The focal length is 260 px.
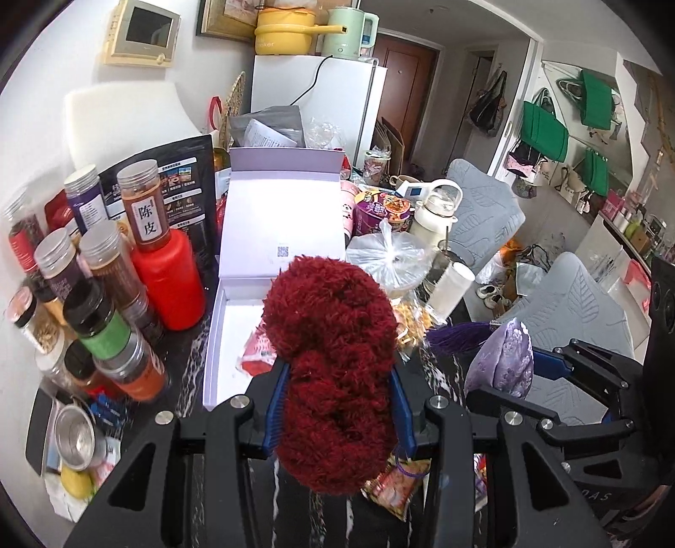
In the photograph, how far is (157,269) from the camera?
29.0cm

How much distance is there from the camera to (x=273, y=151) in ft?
1.420

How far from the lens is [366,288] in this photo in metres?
0.100

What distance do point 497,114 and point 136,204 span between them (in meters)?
2.309

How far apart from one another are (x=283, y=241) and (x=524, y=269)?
1805 millimetres

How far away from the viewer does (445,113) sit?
252.8 centimetres

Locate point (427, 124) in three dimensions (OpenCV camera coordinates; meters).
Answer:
(1.276, -2.248, 2.938)

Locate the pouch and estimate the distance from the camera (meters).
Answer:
(504, 363), 0.105 meters

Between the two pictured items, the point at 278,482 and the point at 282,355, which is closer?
the point at 282,355

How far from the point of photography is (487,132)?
1579 mm

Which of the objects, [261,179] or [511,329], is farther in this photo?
[261,179]

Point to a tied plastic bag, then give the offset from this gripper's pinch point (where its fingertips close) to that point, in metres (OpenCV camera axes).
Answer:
(388,257), offset (0.092, -0.083, 0.310)

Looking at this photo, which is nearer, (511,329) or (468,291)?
(511,329)

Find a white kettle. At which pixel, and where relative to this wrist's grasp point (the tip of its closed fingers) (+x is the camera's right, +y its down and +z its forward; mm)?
(435,207), offset (230, -216, 421)

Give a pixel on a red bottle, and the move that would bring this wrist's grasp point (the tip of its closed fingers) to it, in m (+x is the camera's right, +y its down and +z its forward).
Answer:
(169, 287), offset (-0.238, -0.032, 0.185)

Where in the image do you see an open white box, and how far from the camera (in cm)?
[279, 219], 44.8 cm

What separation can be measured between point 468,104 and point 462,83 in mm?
331

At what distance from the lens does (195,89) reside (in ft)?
1.633

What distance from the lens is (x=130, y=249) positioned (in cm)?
28.7

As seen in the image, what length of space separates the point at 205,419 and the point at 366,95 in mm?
1065

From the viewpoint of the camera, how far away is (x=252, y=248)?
426mm

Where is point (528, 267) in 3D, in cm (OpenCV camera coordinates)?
(139.5, -12.7, 149.9)
